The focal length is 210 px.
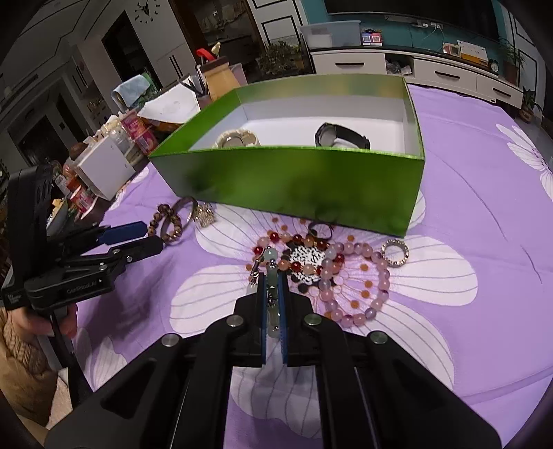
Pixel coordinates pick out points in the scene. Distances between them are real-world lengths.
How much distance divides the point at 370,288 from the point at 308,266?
4.8 centimetres

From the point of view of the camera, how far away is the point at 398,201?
12.0 cm

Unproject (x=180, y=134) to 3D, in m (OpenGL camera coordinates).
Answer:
(-0.127, 0.122, -0.252)

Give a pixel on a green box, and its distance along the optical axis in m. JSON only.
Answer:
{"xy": [294, 186], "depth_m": 0.156}

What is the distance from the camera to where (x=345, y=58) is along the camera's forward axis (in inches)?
48.22

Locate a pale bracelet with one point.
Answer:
(238, 137)

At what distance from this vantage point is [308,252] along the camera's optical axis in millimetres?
165

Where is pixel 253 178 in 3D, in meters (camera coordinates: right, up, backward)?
(-0.016, 0.037, -0.170)

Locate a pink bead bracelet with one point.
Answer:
[380,286]

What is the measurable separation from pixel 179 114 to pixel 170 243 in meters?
0.35

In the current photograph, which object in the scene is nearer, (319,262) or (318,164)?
(318,164)

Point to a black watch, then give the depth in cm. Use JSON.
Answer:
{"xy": [340, 136], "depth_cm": 23.1}

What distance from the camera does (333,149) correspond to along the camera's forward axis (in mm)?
115

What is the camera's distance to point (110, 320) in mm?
173

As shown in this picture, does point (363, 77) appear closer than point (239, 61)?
Yes

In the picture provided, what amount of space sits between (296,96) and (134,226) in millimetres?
288

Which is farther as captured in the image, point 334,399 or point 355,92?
point 355,92

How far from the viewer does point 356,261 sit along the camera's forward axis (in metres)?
0.15

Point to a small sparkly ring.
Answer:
[395,252]

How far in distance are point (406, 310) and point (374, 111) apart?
26.2 centimetres

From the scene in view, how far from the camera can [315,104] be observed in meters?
0.28

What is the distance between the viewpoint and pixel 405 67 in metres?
1.11
